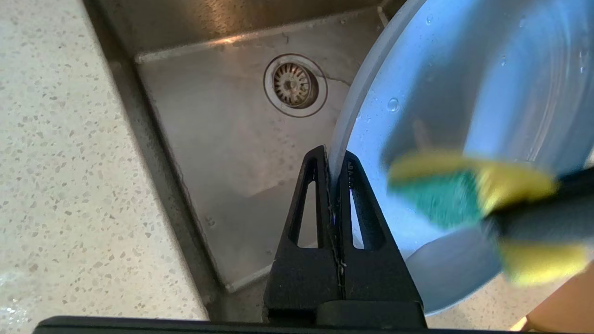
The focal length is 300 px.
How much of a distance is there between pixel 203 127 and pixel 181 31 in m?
0.14

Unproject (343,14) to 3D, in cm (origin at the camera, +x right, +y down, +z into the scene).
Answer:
(9.2, -31.0, 59.6)

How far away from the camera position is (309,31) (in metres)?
0.57

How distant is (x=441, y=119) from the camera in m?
0.17

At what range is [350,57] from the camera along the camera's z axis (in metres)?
0.59

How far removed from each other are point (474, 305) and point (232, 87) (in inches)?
17.54

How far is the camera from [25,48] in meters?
0.22

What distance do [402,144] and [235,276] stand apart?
363mm

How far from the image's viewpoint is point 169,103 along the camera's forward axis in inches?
18.13

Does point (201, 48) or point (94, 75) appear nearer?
point (94, 75)

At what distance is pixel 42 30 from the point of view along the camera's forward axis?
22.9cm

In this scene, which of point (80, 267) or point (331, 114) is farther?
point (331, 114)

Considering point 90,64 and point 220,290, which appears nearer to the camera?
point 90,64

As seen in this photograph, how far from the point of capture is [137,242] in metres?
0.23

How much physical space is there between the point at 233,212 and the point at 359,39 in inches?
16.41

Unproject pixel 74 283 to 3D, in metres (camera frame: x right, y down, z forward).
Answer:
(-0.160, 0.082, 0.216)

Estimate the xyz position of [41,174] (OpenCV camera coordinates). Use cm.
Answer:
(-18.4, 0.3, 21.5)

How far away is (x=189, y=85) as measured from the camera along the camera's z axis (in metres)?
0.48

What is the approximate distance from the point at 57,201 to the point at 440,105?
0.27m

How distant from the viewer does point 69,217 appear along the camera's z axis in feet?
0.72

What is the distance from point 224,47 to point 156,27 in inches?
4.57
